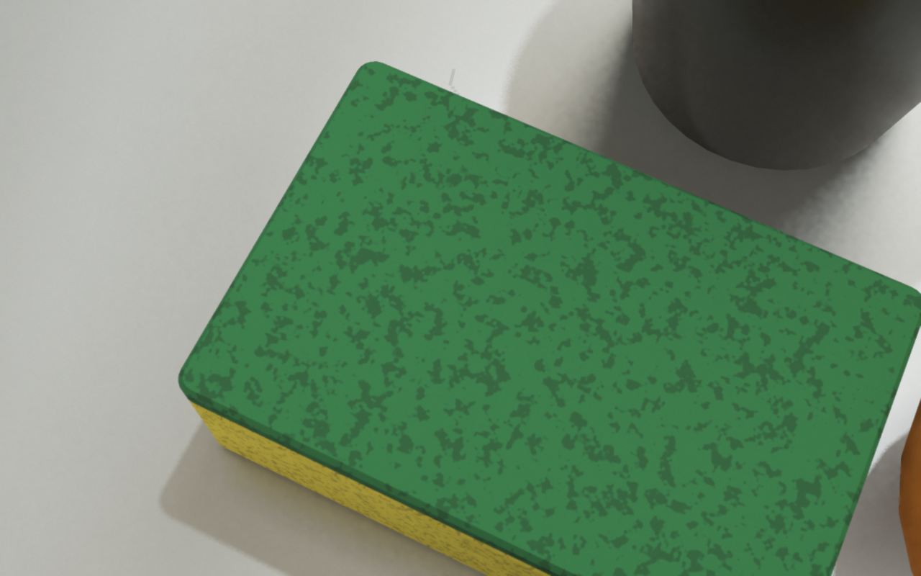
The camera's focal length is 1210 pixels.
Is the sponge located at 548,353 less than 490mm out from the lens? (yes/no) yes
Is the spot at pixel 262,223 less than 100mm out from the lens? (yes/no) no
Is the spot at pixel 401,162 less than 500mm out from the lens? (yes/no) yes
